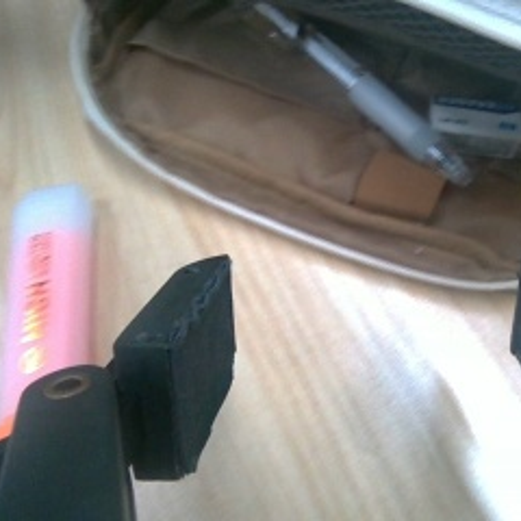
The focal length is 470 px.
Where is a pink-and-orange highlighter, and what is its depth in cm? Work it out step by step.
Location: (48, 322)
Edge pixels: (6, 309), (91, 318)
Size in the image = √((91 − 6)² + (318 − 309)²) = 85 px
Physical size ≈ 2.5 cm
Depth = focal length × physical size / size in the image = 470 × 2.5 / 85 = 13.8 cm
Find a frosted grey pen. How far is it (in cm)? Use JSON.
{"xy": [376, 103], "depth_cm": 16.8}
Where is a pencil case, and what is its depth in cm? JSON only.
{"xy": [211, 100], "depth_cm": 18.4}
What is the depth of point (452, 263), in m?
0.151
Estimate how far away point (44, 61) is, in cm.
21.5
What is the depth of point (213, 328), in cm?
8.5
